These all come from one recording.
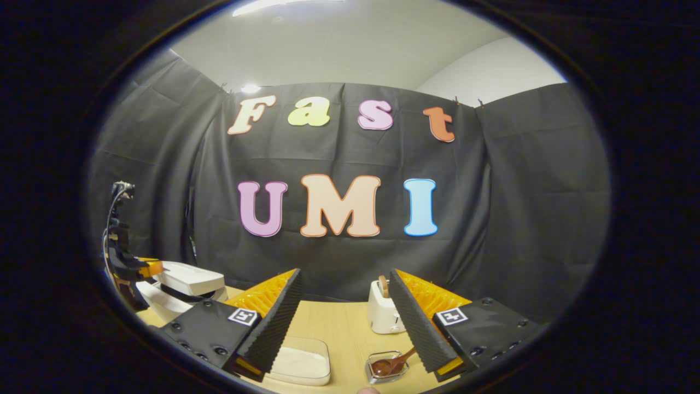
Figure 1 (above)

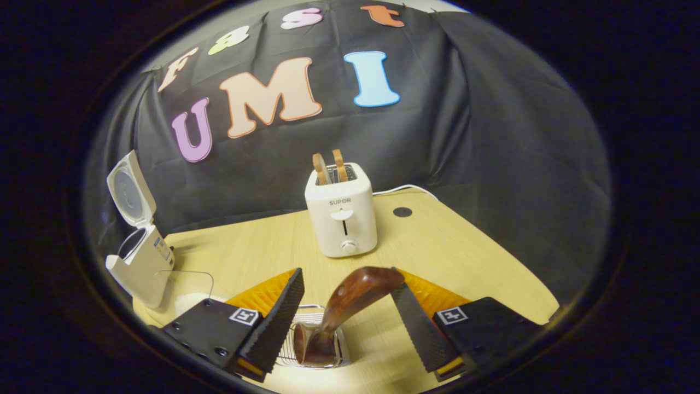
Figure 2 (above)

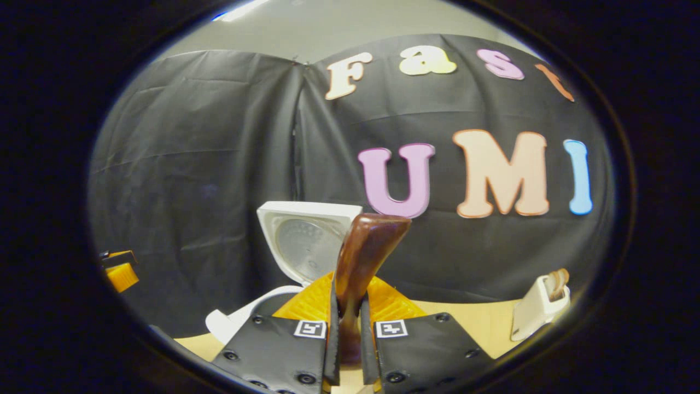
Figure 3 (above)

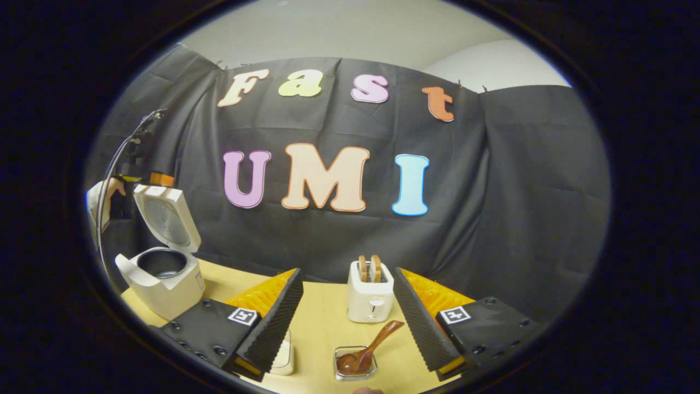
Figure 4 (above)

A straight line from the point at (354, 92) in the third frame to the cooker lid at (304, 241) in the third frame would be 73.3 centimetres long.
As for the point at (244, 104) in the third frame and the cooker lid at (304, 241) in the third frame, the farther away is the point at (244, 104) in the third frame.
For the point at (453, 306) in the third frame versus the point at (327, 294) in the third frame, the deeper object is the point at (453, 306) in the third frame.
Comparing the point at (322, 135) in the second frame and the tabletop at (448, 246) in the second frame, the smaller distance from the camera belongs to the tabletop at (448, 246) in the second frame.
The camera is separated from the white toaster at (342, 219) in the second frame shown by 28.4 centimetres.
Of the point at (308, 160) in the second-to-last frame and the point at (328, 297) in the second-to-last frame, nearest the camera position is the point at (328, 297) in the second-to-last frame.
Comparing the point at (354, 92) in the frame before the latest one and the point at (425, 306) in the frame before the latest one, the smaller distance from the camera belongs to the point at (425, 306) in the frame before the latest one.
